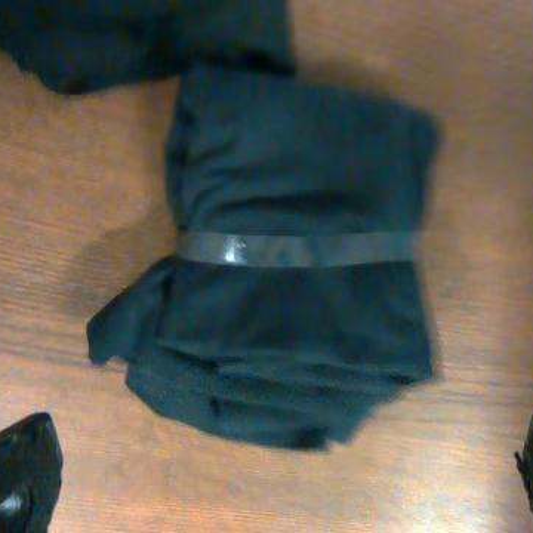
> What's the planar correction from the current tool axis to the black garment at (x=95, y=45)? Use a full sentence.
Move the gripper 3.0 inches to the left and 2.7 inches up.
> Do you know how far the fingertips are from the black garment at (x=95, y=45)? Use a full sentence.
The black garment at (x=95, y=45) lies roughly 6.7 inches from the fingertips.
